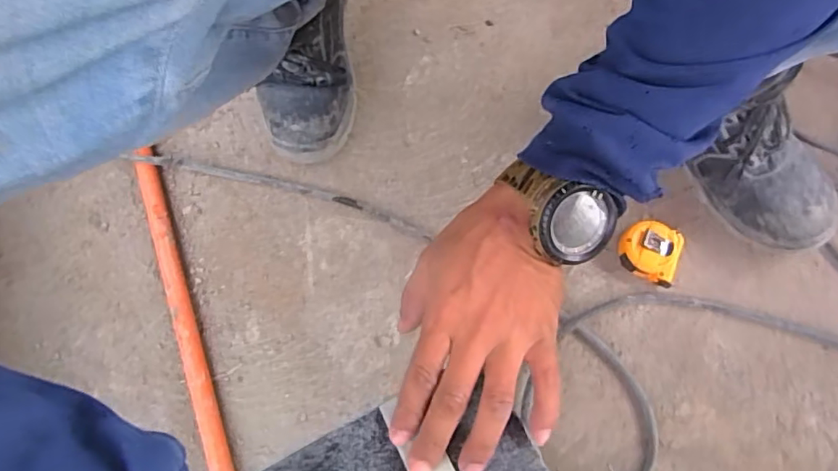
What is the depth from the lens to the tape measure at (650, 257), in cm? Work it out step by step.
Opposite edges: (619, 237), (679, 261)
Actual span across the view ≈ 6.9 cm
Span in the image = √((679 − 619)² + (261 − 237)²) = 65 px
Focal length ≈ 530 px
Depth = focal length × actual span ÷ span in the image = 530 × 6.9 ÷ 65 = 56.3 cm
